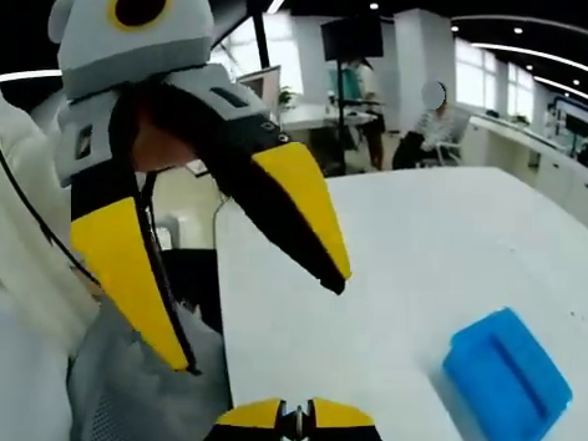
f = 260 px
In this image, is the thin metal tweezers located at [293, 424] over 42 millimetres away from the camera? yes
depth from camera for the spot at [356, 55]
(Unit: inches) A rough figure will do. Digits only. 60
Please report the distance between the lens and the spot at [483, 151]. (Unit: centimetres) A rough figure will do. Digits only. 240
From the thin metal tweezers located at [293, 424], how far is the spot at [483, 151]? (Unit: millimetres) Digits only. 3321
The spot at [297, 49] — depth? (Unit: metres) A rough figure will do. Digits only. 3.65
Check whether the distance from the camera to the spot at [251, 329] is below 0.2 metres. no
